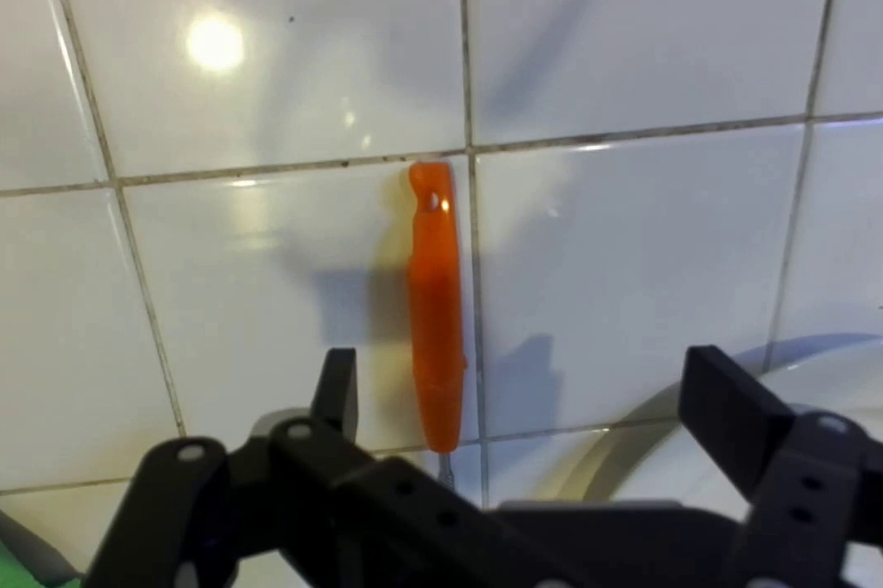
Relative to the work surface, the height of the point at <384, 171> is 0 mm.
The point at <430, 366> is 16 mm above the work surface.
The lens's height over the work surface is 192 mm.
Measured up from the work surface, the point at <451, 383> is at 16 mm.
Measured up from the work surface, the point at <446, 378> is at 16 mm.
